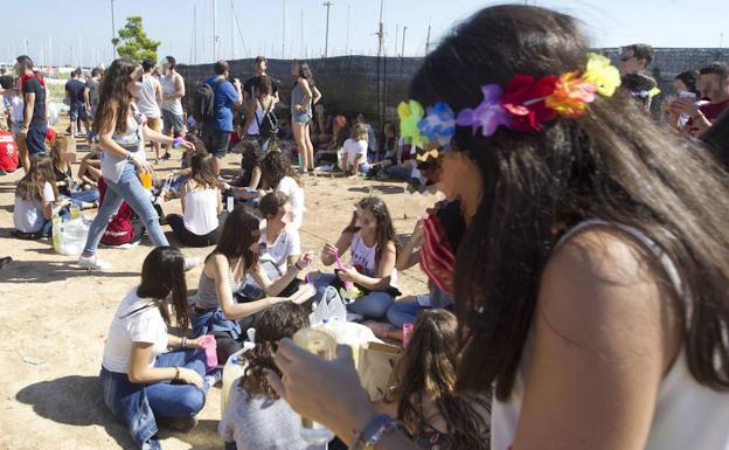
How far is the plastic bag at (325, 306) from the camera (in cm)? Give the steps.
Edge pixels: (328, 286), (328, 322)
Real size ≈ 21.3 cm
Size in the image = 322 − 286 = 36 px
Focal length ≈ 590 px
Distance = focal length × real size / size in the image = 590 × 21.3 / 36 = 349.1 cm
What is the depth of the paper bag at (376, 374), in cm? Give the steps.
Edge pixels: (378, 342), (378, 401)
Real size ≈ 30.3 cm
Size in the image = 401 − 342 = 59 px
Distance = focal length × real size / size in the image = 590 × 30.3 / 59 = 303.0 cm
